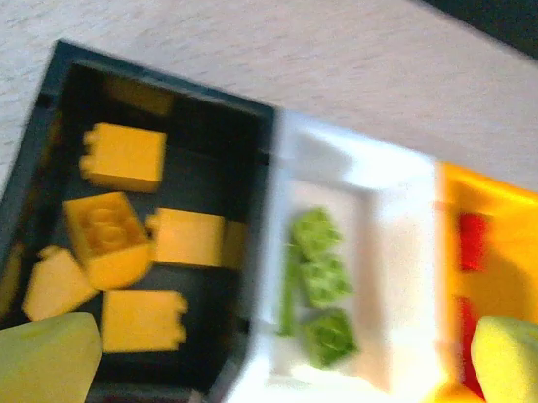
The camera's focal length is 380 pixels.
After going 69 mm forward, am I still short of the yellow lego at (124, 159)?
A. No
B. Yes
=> B.
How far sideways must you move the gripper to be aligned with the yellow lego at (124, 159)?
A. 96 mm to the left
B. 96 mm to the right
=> A.
